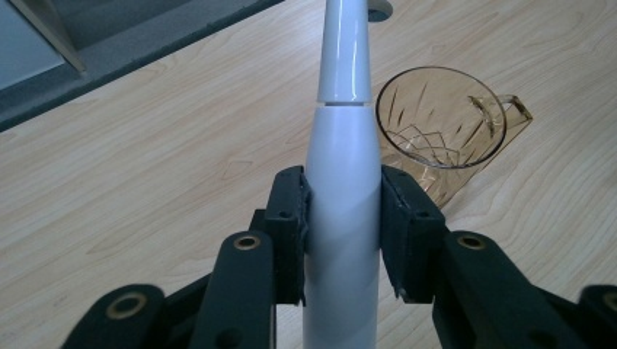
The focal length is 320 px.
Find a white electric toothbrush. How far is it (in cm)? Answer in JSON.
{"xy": [344, 166], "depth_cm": 8.9}
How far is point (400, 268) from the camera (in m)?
0.080
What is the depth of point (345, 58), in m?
0.089
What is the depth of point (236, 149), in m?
0.305
